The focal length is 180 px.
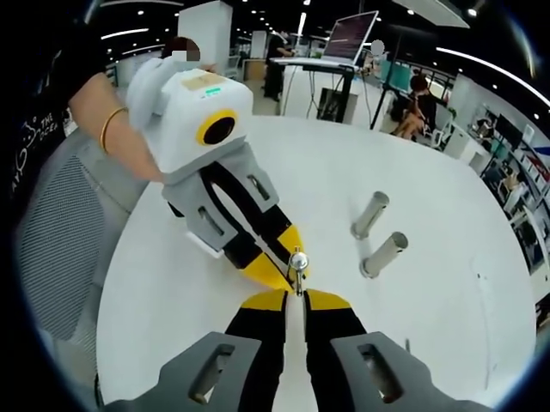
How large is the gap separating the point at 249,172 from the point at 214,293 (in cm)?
12.0

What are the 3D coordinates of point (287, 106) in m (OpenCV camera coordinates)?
(0.018, -1.072, 1.684)

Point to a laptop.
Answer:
(348, 39)

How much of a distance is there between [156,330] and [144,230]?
13.1 centimetres

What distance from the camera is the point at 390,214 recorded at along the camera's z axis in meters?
0.247

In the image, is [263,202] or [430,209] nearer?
[263,202]

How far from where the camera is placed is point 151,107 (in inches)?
2.87

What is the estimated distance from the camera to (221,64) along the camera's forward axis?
2616 millimetres

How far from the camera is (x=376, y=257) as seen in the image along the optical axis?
0.529 feet

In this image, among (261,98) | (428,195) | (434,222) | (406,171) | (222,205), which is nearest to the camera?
(222,205)

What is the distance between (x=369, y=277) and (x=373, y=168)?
0.747ft

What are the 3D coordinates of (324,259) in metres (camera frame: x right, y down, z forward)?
(0.042, 0.054, 0.191)

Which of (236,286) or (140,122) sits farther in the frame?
(236,286)

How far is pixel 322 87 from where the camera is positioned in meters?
1.529

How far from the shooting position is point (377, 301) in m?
0.159

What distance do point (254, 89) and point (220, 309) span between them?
428.4cm

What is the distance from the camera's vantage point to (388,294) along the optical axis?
16.4 cm

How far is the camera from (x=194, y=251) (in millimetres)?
180
